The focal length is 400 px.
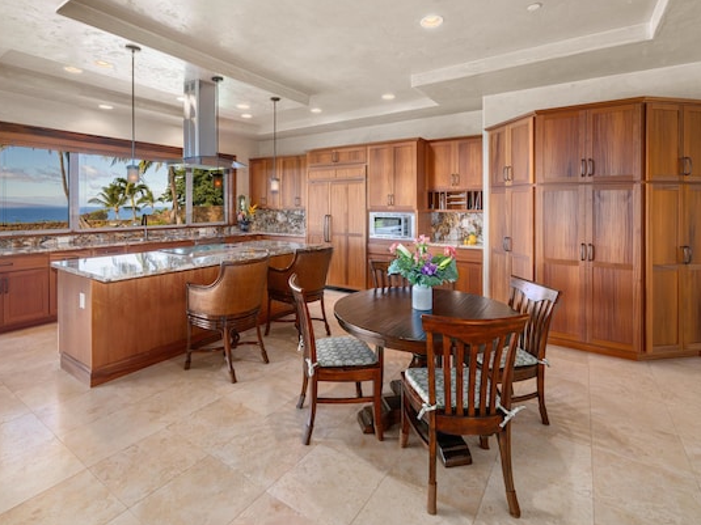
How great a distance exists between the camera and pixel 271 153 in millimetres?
8279

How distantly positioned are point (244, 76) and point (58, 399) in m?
3.66

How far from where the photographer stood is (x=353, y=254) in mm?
6814

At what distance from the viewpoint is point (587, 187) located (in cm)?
395

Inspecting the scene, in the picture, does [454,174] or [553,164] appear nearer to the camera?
[553,164]

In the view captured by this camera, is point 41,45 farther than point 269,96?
No

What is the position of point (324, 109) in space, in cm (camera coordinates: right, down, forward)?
(-42, -242, 636)

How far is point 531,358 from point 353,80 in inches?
152

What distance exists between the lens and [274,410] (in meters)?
2.83

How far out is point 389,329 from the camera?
225 centimetres

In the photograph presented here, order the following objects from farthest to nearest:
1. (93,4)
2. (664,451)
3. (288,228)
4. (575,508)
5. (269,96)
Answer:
(288,228) > (269,96) > (93,4) > (664,451) > (575,508)

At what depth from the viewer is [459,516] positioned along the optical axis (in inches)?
73.9

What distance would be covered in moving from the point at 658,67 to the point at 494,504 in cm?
441

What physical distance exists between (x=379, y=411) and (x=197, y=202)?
6.18 meters

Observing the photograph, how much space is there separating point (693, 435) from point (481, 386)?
178cm

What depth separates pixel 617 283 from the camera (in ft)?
12.8

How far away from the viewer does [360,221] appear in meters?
6.69

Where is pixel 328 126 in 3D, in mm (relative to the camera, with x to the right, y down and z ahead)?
(-393, -2360, 6994)

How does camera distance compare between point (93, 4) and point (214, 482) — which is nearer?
point (214, 482)

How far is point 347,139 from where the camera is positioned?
7384 mm

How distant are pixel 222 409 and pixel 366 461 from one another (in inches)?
45.6

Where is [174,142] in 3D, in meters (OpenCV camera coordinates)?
(-2.98, -2.04, 6.75)

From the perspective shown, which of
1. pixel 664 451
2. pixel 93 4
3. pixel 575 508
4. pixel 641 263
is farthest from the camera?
pixel 641 263
